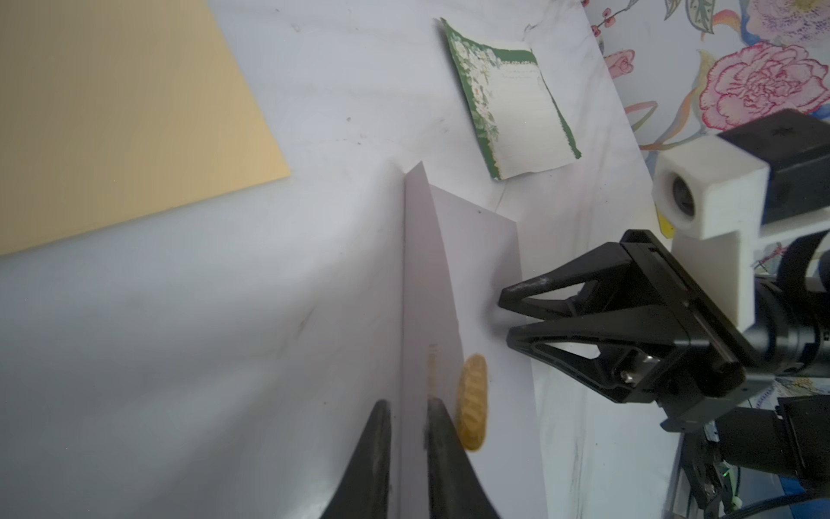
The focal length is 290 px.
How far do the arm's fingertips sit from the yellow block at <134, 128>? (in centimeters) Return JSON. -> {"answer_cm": 13.5}
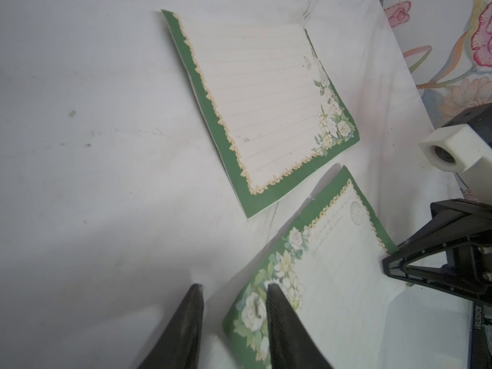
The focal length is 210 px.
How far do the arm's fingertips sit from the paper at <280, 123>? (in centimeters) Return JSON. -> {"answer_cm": 11.8}
